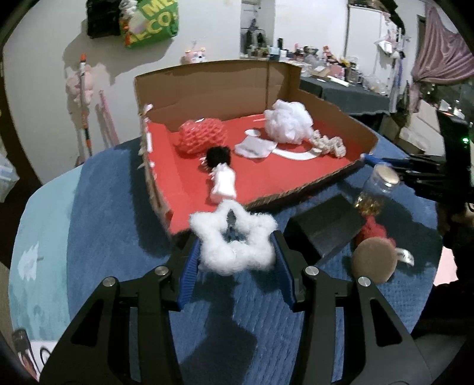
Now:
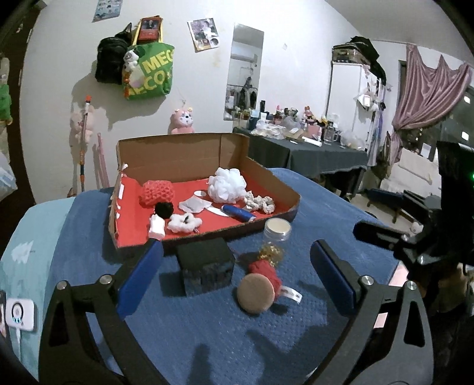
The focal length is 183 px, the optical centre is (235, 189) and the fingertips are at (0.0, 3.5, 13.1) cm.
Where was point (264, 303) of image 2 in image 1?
[387, 272]
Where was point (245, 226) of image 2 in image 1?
[337, 173]
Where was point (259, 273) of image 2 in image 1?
[378, 236]
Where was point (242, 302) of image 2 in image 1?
[359, 274]
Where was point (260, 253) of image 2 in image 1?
[361, 209]
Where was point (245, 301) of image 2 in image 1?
[363, 272]
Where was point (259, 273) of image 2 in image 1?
[377, 236]
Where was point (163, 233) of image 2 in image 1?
[234, 192]
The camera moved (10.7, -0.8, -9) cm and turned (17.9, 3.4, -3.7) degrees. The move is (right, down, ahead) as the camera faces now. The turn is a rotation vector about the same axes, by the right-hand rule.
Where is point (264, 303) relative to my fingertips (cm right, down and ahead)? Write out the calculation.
In image 1: (387, 272)
Lens distortion: too large to triangulate
Depth by eye: about 18.6 cm
Right of the camera: about 3.5 cm
Down from the camera: about 13.6 cm
Offset = (right, down, depth) - fingertips = (3.5, 13.6, 18.6) - (0.0, 3.5, 13.1) = (3.5, 10.1, 5.5) cm
Between the fingers? no
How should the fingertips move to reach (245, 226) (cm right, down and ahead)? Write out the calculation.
In image 1: (337, 173)
Lens distortion: too large to triangulate
Depth by eye: about 31.3 cm
Right of the camera = (x - centre x) * depth / focal length = (245 - 235) * 31.3 / 183 = 1.7 cm
Down from the camera = (y - centre y) * depth / focal length = (226 - 189) * 31.3 / 183 = 6.3 cm
Offset = (right, down, depth) - fingertips = (1.7, 6.3, 31.3) - (0.0, 3.5, 13.1) = (1.7, 2.8, 18.2) cm
Between the fingers? no
